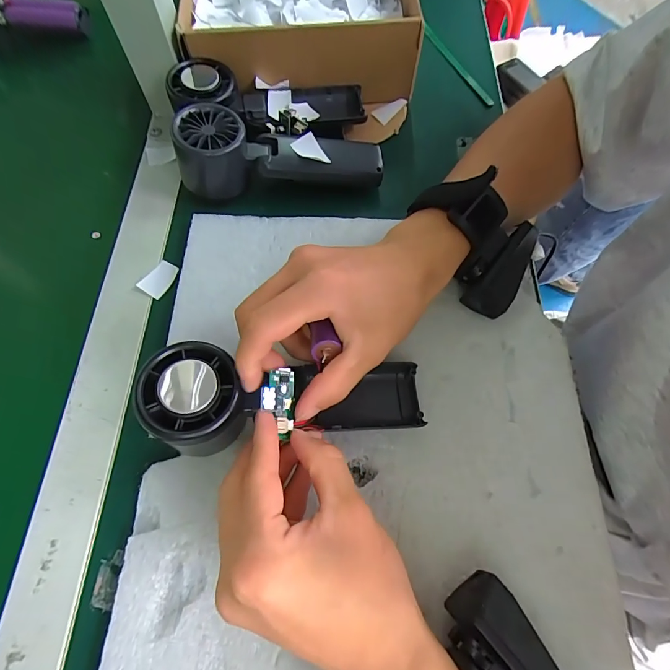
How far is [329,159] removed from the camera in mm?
314

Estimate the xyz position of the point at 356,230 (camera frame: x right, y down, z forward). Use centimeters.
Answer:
(1.8, -8.3, 31.1)

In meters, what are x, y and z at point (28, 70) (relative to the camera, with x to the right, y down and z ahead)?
(-0.343, -0.296, 0.435)

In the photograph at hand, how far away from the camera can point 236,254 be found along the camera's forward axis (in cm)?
30.3

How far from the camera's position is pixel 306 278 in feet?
0.63

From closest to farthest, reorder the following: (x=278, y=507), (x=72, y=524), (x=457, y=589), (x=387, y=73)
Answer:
(x=278, y=507) → (x=457, y=589) → (x=72, y=524) → (x=387, y=73)

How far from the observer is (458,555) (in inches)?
8.87

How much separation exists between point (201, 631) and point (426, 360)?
0.21 meters

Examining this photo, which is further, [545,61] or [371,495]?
[545,61]

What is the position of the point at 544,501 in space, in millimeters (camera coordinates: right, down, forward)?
(127, 101, 236)

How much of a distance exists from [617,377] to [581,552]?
0.11 m

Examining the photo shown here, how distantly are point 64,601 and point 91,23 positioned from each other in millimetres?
541

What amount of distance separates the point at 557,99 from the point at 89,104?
17.73 inches

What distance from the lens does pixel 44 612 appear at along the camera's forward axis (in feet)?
0.72

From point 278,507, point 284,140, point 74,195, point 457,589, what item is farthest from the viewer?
point 74,195

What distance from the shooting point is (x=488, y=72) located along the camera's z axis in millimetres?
391

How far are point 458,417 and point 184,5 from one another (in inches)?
15.93

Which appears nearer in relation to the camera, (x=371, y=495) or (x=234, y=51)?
(x=371, y=495)

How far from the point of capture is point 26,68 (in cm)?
43.3

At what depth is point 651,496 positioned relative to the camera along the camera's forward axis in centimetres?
25.1

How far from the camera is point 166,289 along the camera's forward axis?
0.980 feet

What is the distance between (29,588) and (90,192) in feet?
1.40
